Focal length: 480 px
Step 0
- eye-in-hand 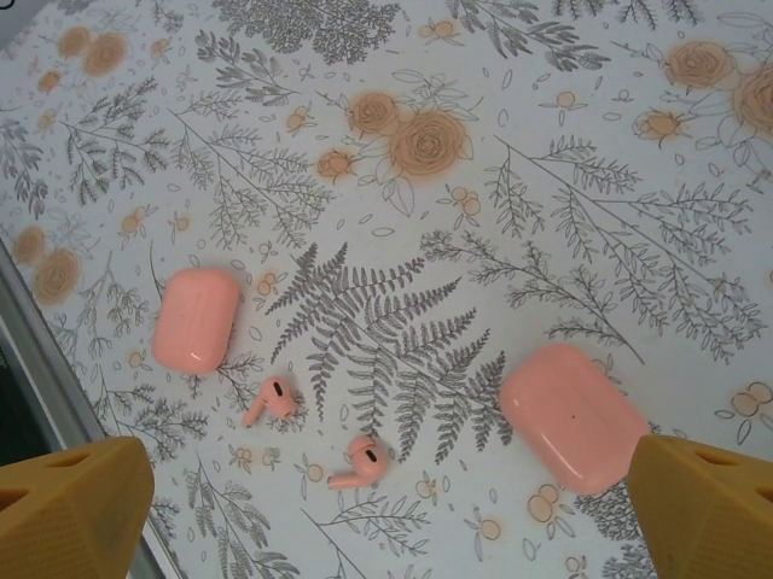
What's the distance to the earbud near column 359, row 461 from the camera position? The camera is 22.3 centimetres from the earbud near column 359, row 461.
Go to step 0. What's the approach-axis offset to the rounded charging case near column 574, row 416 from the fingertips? Something like 8.4 centimetres.
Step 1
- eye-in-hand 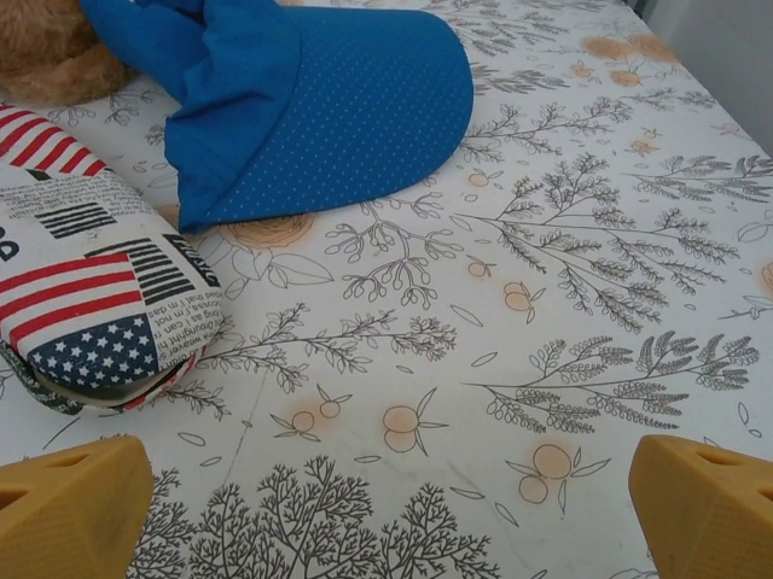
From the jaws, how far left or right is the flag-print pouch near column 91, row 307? Roughly 8.4 centimetres to the left.
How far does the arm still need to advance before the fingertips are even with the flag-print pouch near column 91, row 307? Around 4.7 centimetres to go.
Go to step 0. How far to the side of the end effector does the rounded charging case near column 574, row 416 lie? It's 7.7 centimetres to the right.
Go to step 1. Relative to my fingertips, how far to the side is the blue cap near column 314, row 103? Something like 3.1 centimetres to the left.
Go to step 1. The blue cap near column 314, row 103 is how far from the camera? Its depth is about 19.8 centimetres.
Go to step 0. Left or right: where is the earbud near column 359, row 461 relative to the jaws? That's left.
